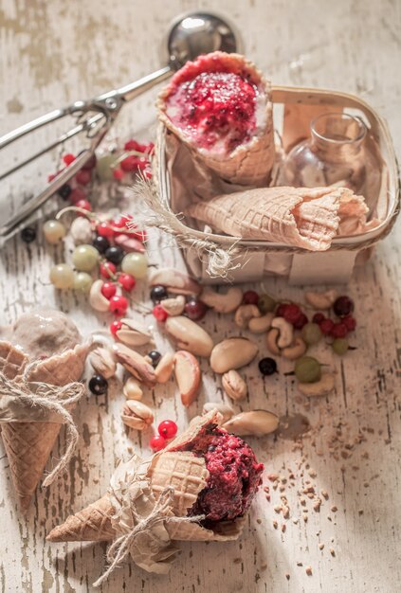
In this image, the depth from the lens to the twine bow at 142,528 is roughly twenty-eight inches.
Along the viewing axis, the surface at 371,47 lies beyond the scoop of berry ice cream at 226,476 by nine inches.
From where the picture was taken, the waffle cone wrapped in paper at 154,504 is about twenty-nine inches away.
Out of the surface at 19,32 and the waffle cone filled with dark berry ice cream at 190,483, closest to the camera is the waffle cone filled with dark berry ice cream at 190,483.
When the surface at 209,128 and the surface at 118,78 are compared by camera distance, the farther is the surface at 118,78.
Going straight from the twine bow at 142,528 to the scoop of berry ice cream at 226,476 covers two inches.
